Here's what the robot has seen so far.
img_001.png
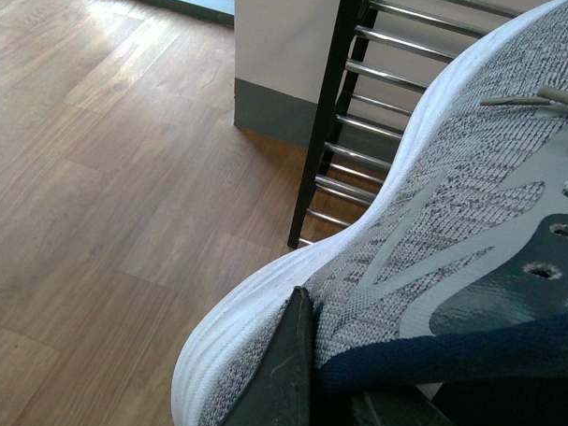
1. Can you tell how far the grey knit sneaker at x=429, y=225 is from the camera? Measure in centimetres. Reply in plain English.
8.4 cm from the camera.
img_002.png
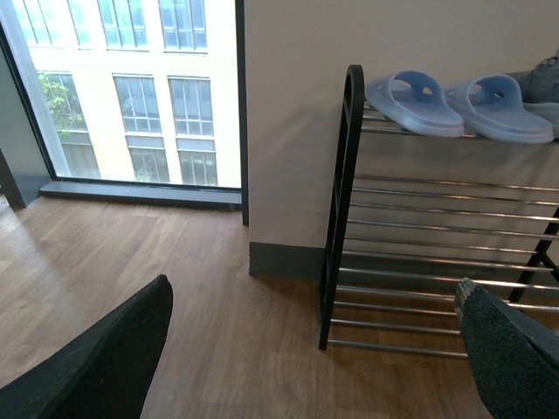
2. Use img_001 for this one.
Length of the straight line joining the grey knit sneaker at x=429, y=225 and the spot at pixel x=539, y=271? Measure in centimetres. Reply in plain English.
I'd say 2.4 cm.
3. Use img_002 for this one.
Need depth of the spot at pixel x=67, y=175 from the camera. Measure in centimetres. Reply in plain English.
The spot at pixel x=67, y=175 sits about 146.8 cm away.
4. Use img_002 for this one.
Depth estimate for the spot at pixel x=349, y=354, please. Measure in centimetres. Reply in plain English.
Approximately 71.4 cm.
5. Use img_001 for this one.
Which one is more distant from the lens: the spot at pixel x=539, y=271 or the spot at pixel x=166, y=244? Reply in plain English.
The more distant is the spot at pixel x=166, y=244.
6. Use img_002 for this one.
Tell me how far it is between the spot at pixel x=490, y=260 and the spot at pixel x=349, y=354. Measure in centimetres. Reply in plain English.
It comes to 42.3 cm.
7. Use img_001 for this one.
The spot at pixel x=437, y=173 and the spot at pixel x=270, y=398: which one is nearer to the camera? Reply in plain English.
Going with the spot at pixel x=270, y=398.
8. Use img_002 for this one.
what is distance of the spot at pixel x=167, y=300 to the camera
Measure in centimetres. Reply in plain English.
Roughly 9.6 cm from the viewpoint.
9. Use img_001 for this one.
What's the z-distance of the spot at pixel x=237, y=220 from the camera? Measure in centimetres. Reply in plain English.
73.8 cm or so.
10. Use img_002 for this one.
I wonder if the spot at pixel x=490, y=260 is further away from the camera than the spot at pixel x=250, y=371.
yes
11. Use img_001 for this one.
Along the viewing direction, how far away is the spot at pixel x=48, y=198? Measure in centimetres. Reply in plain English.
The depth is 72.4 cm.
